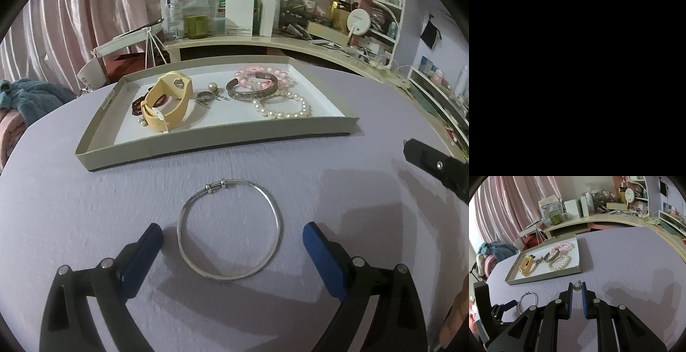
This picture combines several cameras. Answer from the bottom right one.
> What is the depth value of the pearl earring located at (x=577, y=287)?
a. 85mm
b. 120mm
b
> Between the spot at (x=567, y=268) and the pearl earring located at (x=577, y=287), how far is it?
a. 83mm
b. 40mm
a
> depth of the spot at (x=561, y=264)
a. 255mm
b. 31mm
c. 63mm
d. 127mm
a
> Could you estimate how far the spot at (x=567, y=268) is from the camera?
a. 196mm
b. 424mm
a
